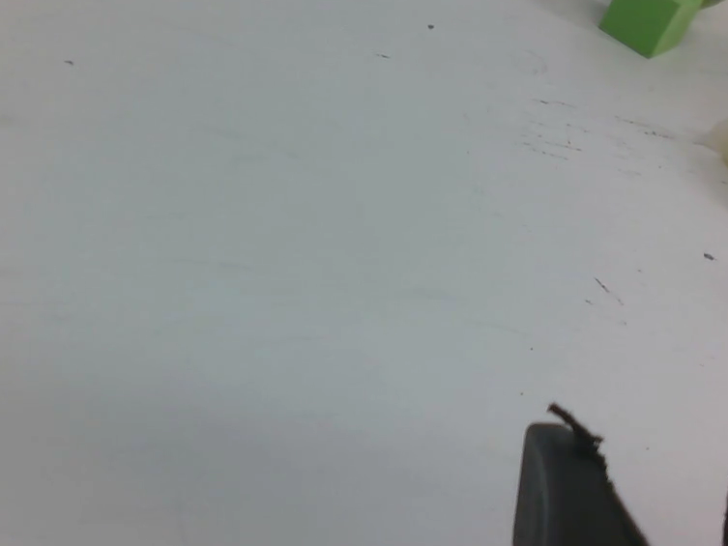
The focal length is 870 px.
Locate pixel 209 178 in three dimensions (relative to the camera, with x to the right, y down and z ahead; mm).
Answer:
(-56, -34, 311)

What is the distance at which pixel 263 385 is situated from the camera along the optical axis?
9.86 inches

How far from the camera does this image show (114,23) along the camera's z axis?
36.8 centimetres

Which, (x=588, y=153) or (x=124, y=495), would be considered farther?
(x=588, y=153)

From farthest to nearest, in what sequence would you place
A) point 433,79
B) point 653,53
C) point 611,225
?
point 653,53 → point 433,79 → point 611,225

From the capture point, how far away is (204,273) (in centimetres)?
27.6

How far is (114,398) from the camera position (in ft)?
0.765

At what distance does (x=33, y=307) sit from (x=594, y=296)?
19.5 cm

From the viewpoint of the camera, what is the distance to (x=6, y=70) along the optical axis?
32.4cm

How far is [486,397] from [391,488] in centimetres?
5.0

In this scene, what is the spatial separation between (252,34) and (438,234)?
0.457 feet

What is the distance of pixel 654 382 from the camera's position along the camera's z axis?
0.983 ft

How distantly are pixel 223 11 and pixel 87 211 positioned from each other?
158 mm

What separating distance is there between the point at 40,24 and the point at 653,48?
1.047 ft

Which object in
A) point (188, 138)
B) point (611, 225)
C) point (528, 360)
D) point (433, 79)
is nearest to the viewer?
point (528, 360)

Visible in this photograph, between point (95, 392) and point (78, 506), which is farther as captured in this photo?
point (95, 392)

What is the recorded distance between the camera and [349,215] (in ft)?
1.044

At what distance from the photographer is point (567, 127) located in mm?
412

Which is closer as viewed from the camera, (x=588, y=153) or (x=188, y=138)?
(x=188, y=138)

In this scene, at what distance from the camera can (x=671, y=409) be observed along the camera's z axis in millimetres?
293

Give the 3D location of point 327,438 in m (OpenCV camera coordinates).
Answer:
(-0.010, 0.046, 0.243)

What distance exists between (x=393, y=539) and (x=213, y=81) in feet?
0.687

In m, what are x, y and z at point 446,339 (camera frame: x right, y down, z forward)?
(0.027, 0.022, 0.286)
